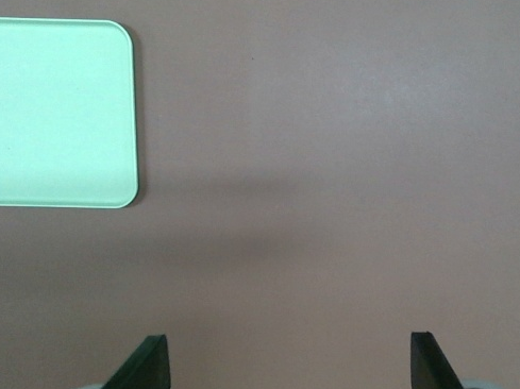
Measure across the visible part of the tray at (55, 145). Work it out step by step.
Physical size ≈ 26.9 cm
Edge pixels: (56, 19), (56, 206)
Size in pixels = 206 - 19 = 187 px
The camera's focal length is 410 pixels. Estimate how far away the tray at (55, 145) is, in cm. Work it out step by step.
Distance = focal length * physical size / size in pixels = 410 * 26.9 / 187 = 59.0 cm
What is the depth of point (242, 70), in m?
0.583
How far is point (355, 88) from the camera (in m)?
0.586
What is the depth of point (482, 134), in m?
0.594
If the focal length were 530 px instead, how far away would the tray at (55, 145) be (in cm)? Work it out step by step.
Distance = focal length * physical size / size in pixels = 530 * 26.9 / 187 = 76.2 cm
